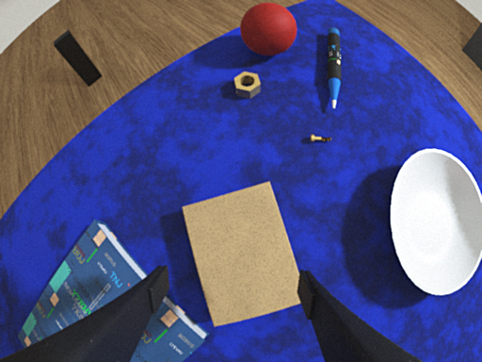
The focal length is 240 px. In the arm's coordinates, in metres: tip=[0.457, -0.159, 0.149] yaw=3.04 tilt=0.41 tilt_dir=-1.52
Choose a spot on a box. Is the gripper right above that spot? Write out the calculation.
Box: at (242, 255)
Spot straight below the gripper: (239, 273)
Offset right in the picture ≈ 0.002 m
Offset up in the picture ≈ 0.014 m
Picture right, in the arm's axes = (cos(yaw), sin(yaw)) = (cos(3.04), sin(3.04)) = (-0.995, 0.101)
Picture up, in the arm's axes = (-sin(yaw), cos(yaw)) = (-0.101, -0.995)
Move = offset right × picture right + offset up × picture up = 0.002 × (-0.995, 0.101) + 0.014 × (-0.101, -0.995) = (-0.003, -0.014) m
New position = tip + move = (0.457, -0.159) + (-0.003, -0.014) = (0.454, -0.173) m
Distance to move = √((-0.003)² + (-0.014)²) = 0.014 m
Lined up (within 0.02 m)? 0.014 < 0.02, so yes
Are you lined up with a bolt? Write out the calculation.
Bolt: at (318, 139)
Spot straight below the gripper: (239, 273)
Offset right in the picture ≈ 0.073 m
Offset up in the picture ≈ 0.123 m
Picture right, in the arm's axes = (cos(yaw), sin(yaw)) = (cos(3.04), sin(3.04)) = (-0.995, 0.101)
Picture up, in the arm's axes = (-sin(yaw), cos(yaw)) = (-0.101, -0.995)
Move = offset right × picture right + offset up × picture up = 0.073 × (-0.995, 0.101) + 0.123 × (-0.101, -0.995) = (-0.085, -0.115) m
New position = tip + move = (0.457, -0.159) + (-0.085, -0.115) = (0.372, -0.274) m
Distance to move = √((-0.085)² + (-0.115)²) = 0.143 m
Lined up (within 0.02 m)? 0.143 ≥ 0.02, so no
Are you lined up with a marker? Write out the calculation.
Marker: at (333, 63)
Spot straight below the gripper: (239, 273)
Offset right in the picture ≈ 0.102 m
Offset up in the picture ≈ 0.220 m
Picture right, in the arm's axes = (cos(yaw), sin(yaw)) = (cos(3.04), sin(3.04)) = (-0.995, 0.101)
Picture up, in the arm's axes = (-sin(yaw), cos(yaw)) = (-0.101, -0.995)
Move = offset right × picture right + offset up × picture up = 0.102 × (-0.995, 0.101) + 0.220 × (-0.101, -0.995) = (-0.124, -0.209) m
New position = tip + move = (0.457, -0.159) + (-0.124, -0.209) = (0.333, -0.368) m
Distance to move = √((-0.124)² + (-0.209)²) = 0.243 m
Lined up (within 0.02 m)? 0.243 ≥ 0.02, so no
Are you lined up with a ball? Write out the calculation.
Ball: at (268, 28)
Spot straight below the gripper: (239, 273)
Offset right in the picture ≈ 0.026 m
Offset up in the picture ≈ 0.231 m
Picture right, in the arm's axes = (cos(yaw), sin(yaw)) = (cos(3.04), sin(3.04)) = (-0.995, 0.101)
Picture up, in the arm's axes = (-sin(yaw), cos(yaw)) = (-0.101, -0.995)
Move = offset right × picture right + offset up × picture up = 0.026 × (-0.995, 0.101) + 0.231 × (-0.101, -0.995) = (-0.049, -0.227) m
New position = tip + move = (0.457, -0.159) + (-0.049, -0.227) = (0.408, -0.386) m
Distance to move = √((-0.049)² + (-0.227)²) = 0.232 m
Lined up (within 0.02 m)? 0.232 ≥ 0.02, so no
